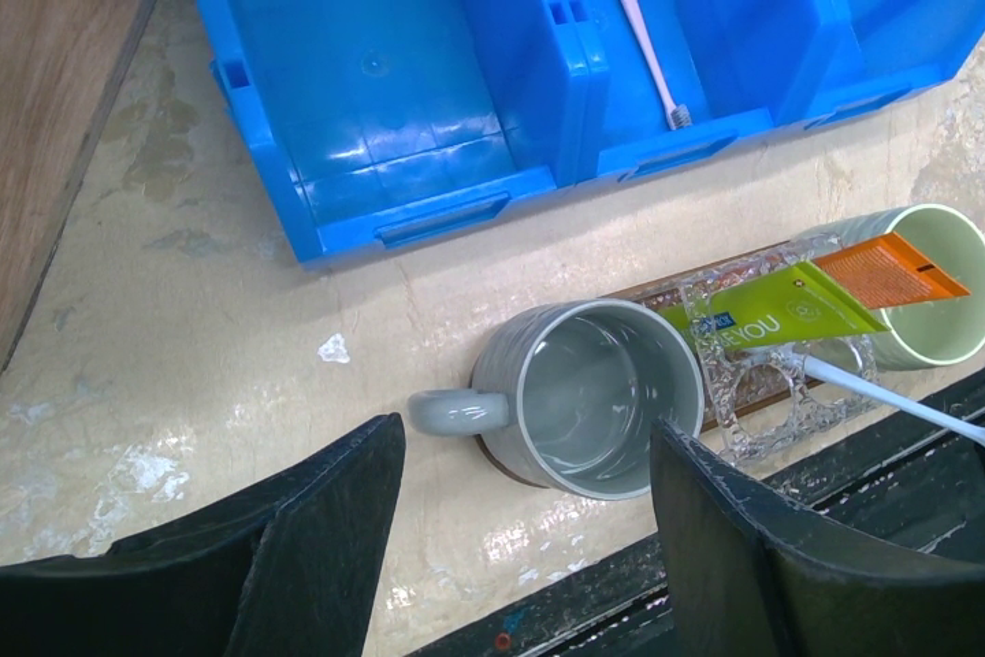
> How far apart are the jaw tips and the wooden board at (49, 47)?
33.5 centimetres
